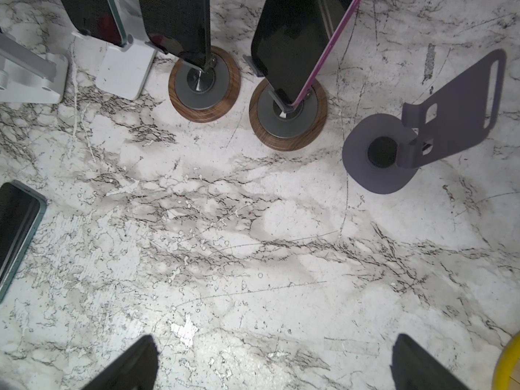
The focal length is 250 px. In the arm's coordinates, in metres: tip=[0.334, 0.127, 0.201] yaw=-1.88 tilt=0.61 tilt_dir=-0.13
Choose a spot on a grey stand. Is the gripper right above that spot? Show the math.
Grey stand: pixel (413, 143)
Spot straight below the gripper: (290, 281)
Offset right in the picture ~ 0.118 m
Offset up in the picture ~ 0.126 m
Picture right, in the arm's axes = (cos(yaw), sin(yaw)) = (cos(-1.88), sin(-1.88)) = (-0.304, -0.953)
Picture up, in the arm's axes = (-sin(yaw), cos(yaw)) = (0.953, -0.304)
Move = offset right * picture right + offset up * picture up = 0.118 * (-0.304, -0.953) + 0.126 * (0.953, -0.304) = (0.084, -0.151) m
New position = tip + move = (0.334, 0.127) + (0.084, -0.151) = (0.418, -0.024) m
Length of the move = sqrt(0.084**2 + (-0.151)**2) = 0.173 m
Lined up (within 0.02 m)? 0.173 >= 0.02, so no
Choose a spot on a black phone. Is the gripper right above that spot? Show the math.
Black phone: pixel (177, 20)
Spot straight below the gripper: (290, 281)
Offset right in the picture ~ -0.094 m
Offset up in the picture ~ 0.224 m
Picture right, in the arm's axes = (cos(yaw), sin(yaw)) = (cos(-1.88), sin(-1.88)) = (-0.304, -0.953)
Picture up, in the arm's axes = (-sin(yaw), cos(yaw)) = (0.953, -0.304)
Move = offset right * picture right + offset up * picture up = -0.094 * (-0.304, -0.953) + 0.224 * (0.953, -0.304) = (0.242, 0.021) m
New position = tip + move = (0.334, 0.127) + (0.242, 0.021) = (0.576, 0.148) m
Length of the move = sqrt(0.242**2 + 0.021**2) = 0.243 m
Lined up (within 0.02 m)? 0.243 >= 0.02, so no
